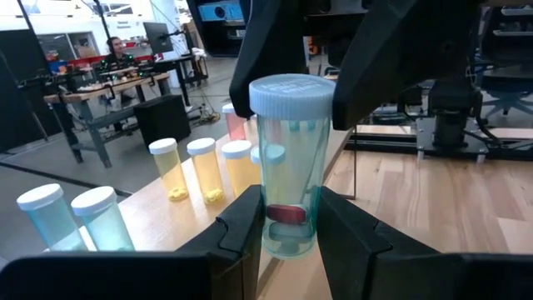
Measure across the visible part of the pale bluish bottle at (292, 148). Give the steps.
Physical size ≈ 6.4 cm
Edges: (292, 74), (292, 257)
Size in the image = 257 - 74 = 183 px
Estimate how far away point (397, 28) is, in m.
0.077
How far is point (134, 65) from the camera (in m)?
3.641
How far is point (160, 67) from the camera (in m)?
3.783
